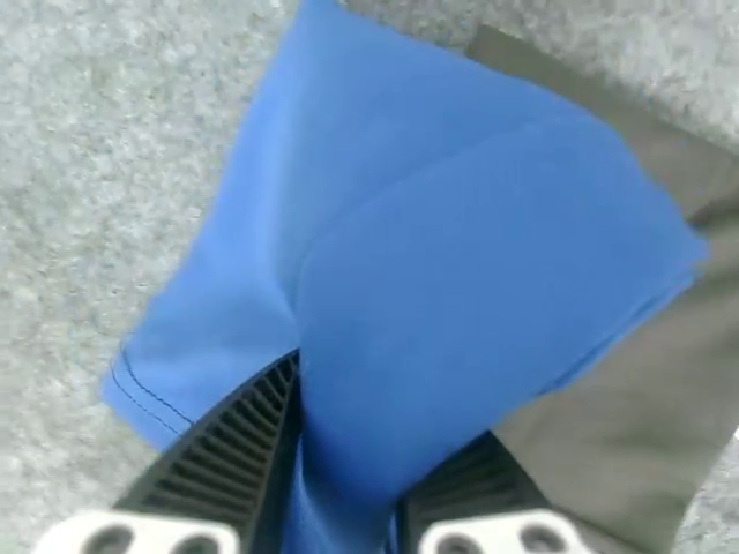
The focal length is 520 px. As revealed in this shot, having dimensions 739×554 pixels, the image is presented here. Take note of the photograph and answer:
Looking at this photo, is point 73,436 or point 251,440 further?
point 73,436

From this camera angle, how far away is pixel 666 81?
18.7 cm

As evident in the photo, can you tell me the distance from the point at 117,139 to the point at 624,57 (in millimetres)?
185

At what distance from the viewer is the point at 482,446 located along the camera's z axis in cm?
9.6

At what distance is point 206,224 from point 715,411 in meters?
0.199

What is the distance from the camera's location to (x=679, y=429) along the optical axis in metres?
0.192

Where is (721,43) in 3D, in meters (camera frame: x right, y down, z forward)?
(0.121, -0.084, 0.185)

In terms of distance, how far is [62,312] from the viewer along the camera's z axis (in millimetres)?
202

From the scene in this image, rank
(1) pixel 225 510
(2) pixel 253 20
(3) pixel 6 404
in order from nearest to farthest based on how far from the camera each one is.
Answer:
(1) pixel 225 510
(2) pixel 253 20
(3) pixel 6 404

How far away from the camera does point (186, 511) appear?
0.080 m

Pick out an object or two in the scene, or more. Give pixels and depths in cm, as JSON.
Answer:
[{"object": "grey-brown shirt", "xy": [647, 381], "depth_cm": 19.2}]

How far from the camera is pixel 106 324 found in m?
0.203

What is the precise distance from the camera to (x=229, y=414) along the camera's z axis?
0.102 metres

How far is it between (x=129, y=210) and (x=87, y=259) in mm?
25

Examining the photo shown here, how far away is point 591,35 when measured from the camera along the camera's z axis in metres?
0.184

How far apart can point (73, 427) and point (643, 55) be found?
0.261m

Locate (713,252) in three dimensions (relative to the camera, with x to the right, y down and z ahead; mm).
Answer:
(117, -9, 185)

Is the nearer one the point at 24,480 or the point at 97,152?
the point at 97,152
